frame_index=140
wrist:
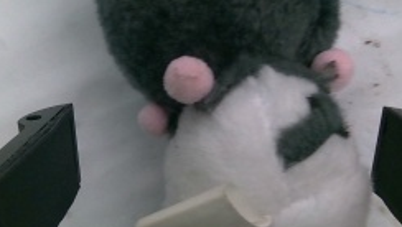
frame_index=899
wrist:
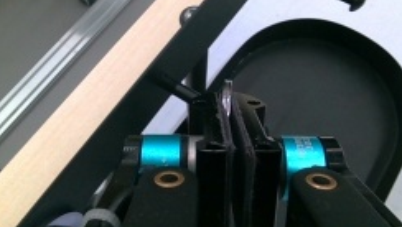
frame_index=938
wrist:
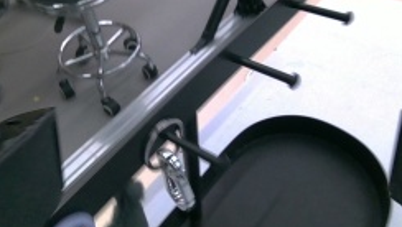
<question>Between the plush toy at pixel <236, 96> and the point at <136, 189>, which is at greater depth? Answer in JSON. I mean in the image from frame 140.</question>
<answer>{"answer": "point at <136, 189>"}</answer>
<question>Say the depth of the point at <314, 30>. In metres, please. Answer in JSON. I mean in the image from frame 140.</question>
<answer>{"answer_m": 0.082}</answer>
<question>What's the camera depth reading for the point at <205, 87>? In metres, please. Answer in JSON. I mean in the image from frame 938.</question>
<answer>{"answer_m": 0.202}</answer>
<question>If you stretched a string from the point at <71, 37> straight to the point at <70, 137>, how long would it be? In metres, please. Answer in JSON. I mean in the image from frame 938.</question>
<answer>{"answer_m": 0.423}</answer>
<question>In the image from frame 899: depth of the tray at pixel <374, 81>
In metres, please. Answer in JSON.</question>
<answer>{"answer_m": 0.320}</answer>
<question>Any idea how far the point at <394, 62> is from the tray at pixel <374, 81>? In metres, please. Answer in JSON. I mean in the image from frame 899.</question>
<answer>{"answer_m": 0.028}</answer>
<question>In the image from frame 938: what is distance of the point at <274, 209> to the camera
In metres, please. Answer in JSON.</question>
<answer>{"answer_m": 0.343}</answer>
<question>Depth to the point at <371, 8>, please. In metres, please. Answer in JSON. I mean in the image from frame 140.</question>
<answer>{"answer_m": 0.124}</answer>
